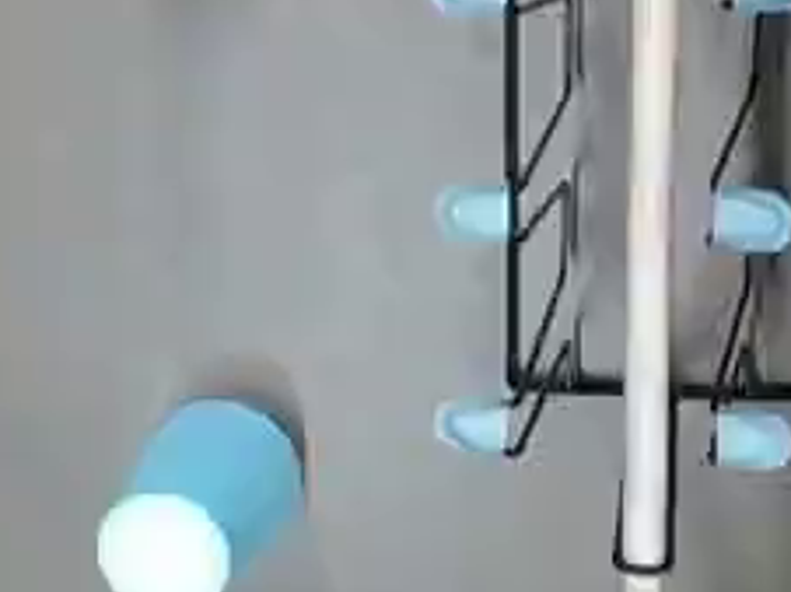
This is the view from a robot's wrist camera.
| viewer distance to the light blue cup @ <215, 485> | 0.562 m |
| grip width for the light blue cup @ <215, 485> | 0.064 m |
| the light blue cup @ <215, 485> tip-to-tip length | 0.101 m |
